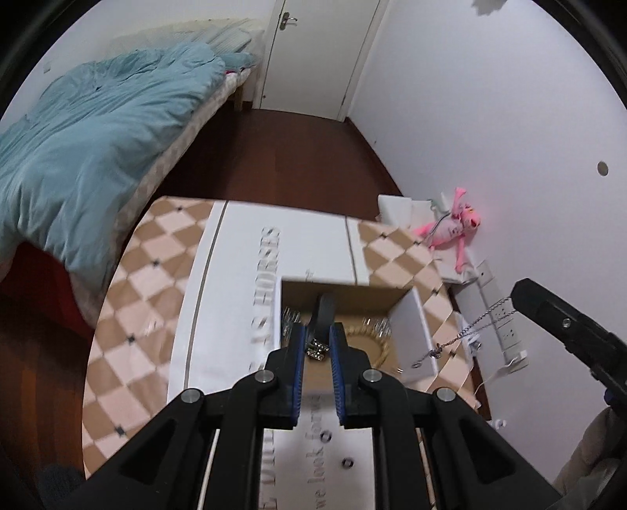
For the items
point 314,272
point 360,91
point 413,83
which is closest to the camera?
point 314,272

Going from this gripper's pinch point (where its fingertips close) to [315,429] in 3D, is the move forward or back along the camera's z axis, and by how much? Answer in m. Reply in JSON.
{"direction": "forward", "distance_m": 0.100}

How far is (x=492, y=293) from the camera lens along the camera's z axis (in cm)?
72.9

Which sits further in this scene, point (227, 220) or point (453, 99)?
point (453, 99)

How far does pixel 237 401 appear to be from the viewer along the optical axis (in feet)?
0.212

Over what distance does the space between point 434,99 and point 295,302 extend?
132.6cm

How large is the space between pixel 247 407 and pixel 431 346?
25.1 cm

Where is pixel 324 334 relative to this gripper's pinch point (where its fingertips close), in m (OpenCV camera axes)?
(0.010, 0.041, 0.135)

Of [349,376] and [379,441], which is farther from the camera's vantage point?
[349,376]

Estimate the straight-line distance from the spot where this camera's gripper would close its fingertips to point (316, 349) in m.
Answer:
0.161

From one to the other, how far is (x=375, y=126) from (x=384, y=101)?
23.0 centimetres

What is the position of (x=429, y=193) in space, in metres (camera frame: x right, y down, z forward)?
(0.586, -0.380, 1.102)

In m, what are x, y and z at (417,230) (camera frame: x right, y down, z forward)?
(0.417, -0.151, 0.915)

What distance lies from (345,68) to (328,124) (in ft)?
2.048

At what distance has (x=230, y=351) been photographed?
0.262 metres

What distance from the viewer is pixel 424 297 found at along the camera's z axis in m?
0.391

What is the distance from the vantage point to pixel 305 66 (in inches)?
63.71

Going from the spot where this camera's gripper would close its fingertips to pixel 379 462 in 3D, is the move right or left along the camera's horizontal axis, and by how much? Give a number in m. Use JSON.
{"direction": "right", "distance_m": 0.017}

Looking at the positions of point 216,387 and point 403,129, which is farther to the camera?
point 403,129

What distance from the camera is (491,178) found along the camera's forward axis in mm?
712

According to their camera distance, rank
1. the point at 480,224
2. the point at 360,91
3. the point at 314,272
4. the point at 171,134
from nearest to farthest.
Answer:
the point at 314,272
the point at 171,134
the point at 480,224
the point at 360,91

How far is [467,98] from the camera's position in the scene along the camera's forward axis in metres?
0.732

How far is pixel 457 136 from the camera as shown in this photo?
851mm

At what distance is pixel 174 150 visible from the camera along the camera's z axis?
1.697 ft

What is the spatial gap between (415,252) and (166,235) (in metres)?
0.461

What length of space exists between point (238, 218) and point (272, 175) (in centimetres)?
99.3

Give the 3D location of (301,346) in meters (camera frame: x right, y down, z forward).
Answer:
(-0.006, 0.036, 0.104)
